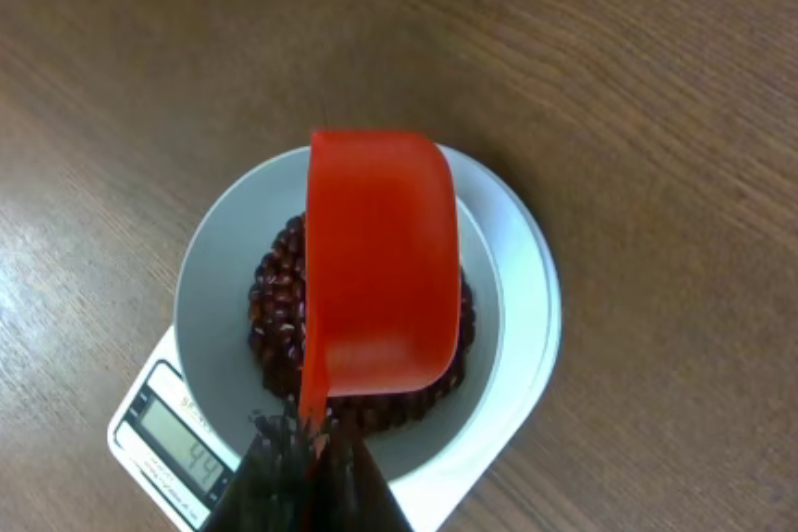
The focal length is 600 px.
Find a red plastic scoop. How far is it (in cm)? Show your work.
Pixel: (384, 241)
Endpoints: (378, 392), (386, 132)
Span in pixels = sqrt((386 - 378)**2 + (392 - 132)**2) = 260 px
Physical span ~ 5.3 cm
Distance = focal length * physical span / span in pixels = 600 * 5.3 / 260 = 12.2 cm
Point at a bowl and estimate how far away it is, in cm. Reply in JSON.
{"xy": [263, 199], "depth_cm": 23.8}
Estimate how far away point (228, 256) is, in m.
0.246
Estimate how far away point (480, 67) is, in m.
0.289
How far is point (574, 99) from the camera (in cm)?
27.2
